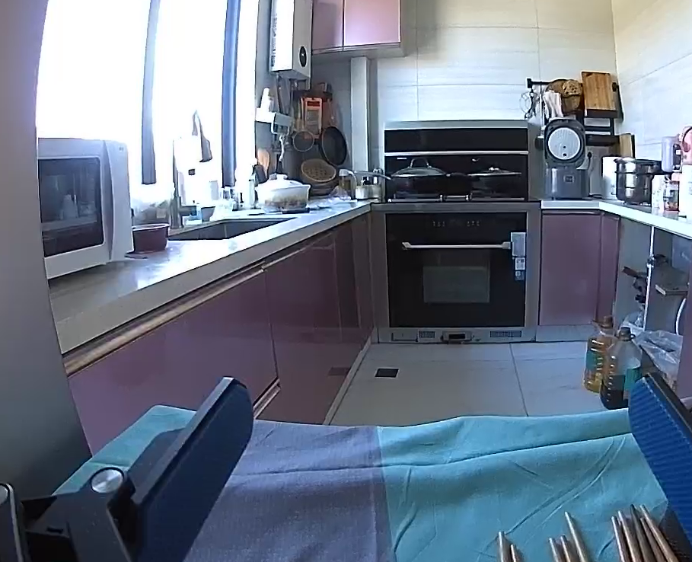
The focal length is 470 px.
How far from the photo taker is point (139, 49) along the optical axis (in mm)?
1557

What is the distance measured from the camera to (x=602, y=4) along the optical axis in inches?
92.17

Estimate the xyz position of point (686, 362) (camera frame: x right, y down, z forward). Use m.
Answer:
(1.102, 0.298, 1.236)

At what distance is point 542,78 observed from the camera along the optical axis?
2.580 meters

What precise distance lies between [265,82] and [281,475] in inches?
94.63

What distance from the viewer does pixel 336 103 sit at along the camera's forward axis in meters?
2.908

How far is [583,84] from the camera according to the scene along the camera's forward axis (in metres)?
2.484

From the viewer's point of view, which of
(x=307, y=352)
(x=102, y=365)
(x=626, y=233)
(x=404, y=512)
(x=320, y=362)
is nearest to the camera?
(x=404, y=512)

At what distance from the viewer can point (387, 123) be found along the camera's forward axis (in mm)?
2868

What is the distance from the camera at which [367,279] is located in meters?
2.513

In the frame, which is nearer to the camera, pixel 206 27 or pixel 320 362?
pixel 320 362

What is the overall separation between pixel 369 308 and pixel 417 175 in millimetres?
788

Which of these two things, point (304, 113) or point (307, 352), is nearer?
point (307, 352)

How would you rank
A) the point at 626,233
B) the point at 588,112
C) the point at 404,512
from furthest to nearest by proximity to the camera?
the point at 588,112 → the point at 626,233 → the point at 404,512

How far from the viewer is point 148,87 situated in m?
1.629

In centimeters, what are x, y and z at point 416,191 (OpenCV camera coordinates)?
(39.0, -50.4, 259.4)

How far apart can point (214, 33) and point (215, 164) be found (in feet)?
2.260

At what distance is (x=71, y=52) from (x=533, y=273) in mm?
2341

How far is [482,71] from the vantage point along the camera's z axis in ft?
8.750

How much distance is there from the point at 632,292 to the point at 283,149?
1973 millimetres

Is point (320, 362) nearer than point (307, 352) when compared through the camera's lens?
No

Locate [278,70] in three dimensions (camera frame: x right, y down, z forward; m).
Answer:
(-0.418, -1.156, 2.429)

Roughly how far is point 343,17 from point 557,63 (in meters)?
1.392
